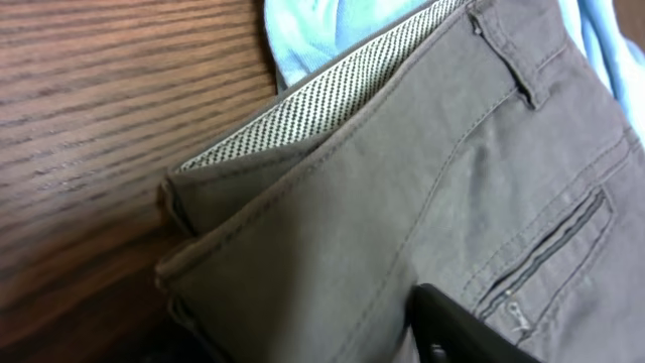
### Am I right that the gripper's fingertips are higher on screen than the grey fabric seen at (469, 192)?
no

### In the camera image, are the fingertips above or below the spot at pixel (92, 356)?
above

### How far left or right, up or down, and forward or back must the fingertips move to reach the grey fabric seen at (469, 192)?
55 mm to the right, 17 mm up, 37 mm forward

